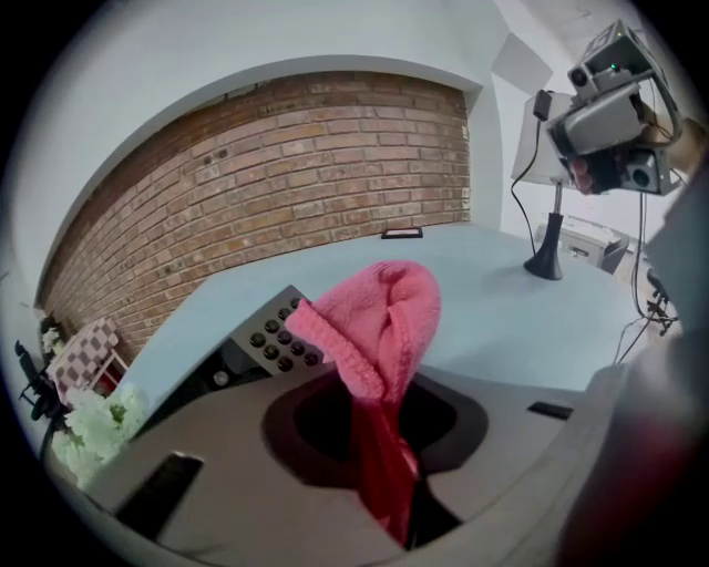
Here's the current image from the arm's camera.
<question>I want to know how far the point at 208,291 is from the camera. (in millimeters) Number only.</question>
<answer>427</answer>
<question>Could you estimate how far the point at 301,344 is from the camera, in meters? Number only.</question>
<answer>0.120</answer>
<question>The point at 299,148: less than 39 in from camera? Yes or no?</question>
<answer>Yes.</answer>
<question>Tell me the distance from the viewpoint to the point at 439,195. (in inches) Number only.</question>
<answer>27.1</answer>
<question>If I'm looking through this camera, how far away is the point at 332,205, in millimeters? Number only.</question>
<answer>609</answer>
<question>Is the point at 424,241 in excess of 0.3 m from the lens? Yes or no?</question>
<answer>Yes.</answer>
